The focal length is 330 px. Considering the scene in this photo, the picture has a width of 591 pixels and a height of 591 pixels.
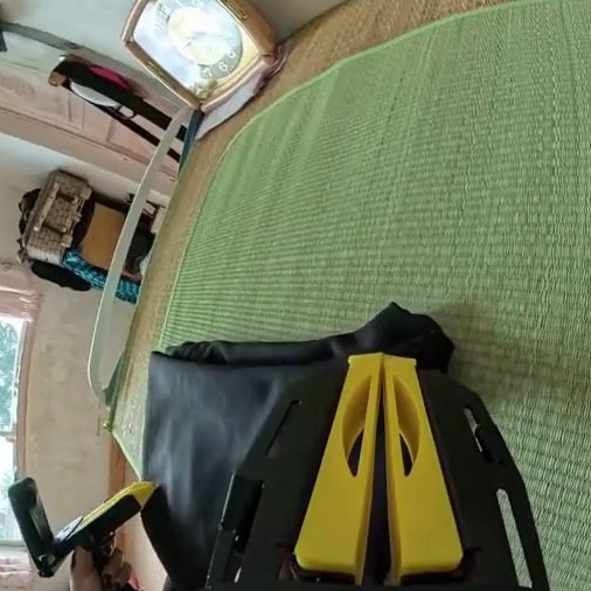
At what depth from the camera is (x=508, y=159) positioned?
7.40 inches

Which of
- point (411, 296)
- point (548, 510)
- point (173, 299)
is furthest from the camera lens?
point (173, 299)

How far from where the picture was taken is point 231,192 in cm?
53.6

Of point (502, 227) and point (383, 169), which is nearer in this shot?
point (502, 227)

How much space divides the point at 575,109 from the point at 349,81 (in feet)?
0.937

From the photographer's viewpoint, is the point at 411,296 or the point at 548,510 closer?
the point at 548,510

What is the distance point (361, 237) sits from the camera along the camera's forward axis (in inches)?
10.72

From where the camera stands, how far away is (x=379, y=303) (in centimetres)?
23.7

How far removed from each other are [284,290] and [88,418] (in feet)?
9.795

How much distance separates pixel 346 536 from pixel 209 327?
41.4 centimetres

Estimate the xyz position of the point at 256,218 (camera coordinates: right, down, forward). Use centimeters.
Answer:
(-5.3, -9.9, 43.4)

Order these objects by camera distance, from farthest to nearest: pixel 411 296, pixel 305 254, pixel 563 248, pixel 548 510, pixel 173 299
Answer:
pixel 173 299
pixel 305 254
pixel 411 296
pixel 563 248
pixel 548 510

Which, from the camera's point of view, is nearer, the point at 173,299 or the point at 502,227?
the point at 502,227

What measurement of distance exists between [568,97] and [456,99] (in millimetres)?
96

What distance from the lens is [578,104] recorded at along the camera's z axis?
15.5 centimetres

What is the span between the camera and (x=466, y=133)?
22.2cm

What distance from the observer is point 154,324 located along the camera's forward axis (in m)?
0.660

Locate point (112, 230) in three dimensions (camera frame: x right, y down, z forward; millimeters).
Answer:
(-1211, -460, 2069)

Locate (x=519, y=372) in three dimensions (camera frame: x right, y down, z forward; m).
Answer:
(0.119, 0.037, 0.144)

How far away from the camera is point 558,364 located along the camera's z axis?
0.129 m

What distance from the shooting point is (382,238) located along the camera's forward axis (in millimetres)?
253

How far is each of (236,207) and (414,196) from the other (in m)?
0.318

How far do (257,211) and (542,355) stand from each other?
37.5 centimetres
